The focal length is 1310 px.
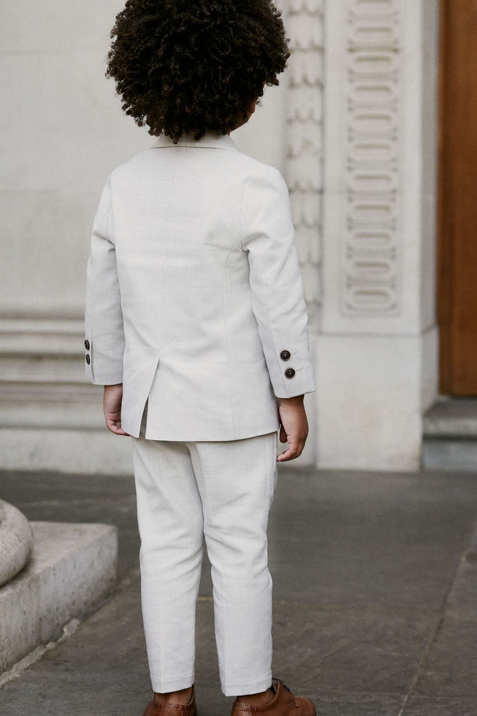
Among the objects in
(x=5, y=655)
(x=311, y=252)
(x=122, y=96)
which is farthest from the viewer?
(x=311, y=252)

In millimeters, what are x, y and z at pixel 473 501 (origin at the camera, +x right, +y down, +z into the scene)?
(978, 597, 5472)

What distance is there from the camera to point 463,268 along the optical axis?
647 centimetres

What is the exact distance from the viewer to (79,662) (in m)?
3.53

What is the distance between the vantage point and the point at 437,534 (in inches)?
194

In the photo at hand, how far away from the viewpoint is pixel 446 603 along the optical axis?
160 inches

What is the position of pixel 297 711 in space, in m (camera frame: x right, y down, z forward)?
(0.13, 0.79, 2.97)

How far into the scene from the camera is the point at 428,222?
20.6 ft

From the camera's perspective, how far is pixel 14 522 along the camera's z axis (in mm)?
3644

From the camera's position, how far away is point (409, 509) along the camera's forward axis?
210 inches

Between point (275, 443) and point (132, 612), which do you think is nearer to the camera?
point (275, 443)

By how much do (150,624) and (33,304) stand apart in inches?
138

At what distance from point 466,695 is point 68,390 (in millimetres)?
3292

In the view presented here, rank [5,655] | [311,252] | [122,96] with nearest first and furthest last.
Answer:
[122,96], [5,655], [311,252]

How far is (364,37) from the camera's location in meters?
5.97

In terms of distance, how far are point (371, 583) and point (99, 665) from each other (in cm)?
112

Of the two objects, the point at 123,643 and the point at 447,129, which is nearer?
the point at 123,643

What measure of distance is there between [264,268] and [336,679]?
1.22 metres

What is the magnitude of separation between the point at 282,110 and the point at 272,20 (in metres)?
3.35

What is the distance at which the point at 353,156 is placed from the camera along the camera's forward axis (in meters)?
6.03

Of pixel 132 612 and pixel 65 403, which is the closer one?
pixel 132 612

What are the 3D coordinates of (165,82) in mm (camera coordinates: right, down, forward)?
(-151, -572, 2701)

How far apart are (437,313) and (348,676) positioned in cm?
335
